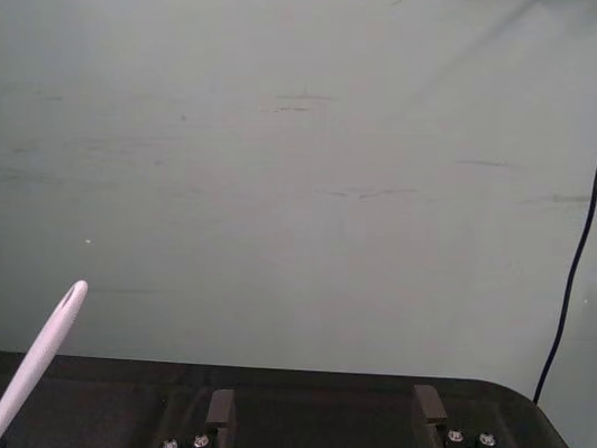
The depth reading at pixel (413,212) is 28.9in.
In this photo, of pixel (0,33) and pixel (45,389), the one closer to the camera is pixel (45,389).
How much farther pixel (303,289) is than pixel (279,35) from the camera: 4.0in.
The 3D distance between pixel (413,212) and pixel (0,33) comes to 28.1in.
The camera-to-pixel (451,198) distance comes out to 28.5in.
